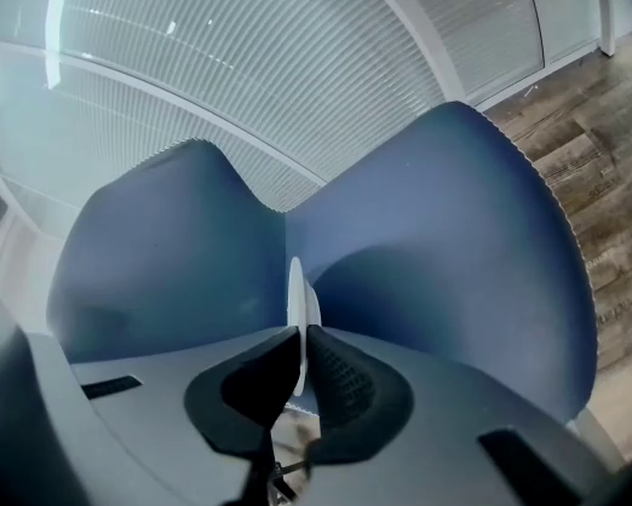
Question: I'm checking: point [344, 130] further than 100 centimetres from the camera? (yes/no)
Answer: No.

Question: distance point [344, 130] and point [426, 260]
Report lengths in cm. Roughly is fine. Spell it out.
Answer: Sixty-one centimetres.

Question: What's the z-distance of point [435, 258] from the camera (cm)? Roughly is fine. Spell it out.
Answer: Eighteen centimetres.

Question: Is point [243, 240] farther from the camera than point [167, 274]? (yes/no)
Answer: Yes.

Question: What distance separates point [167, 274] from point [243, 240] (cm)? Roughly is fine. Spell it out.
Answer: Fourteen centimetres.

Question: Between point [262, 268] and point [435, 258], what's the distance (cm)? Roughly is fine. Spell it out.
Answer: Twenty-six centimetres.

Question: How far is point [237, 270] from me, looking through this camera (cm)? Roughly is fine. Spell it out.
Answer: Twenty-eight centimetres.

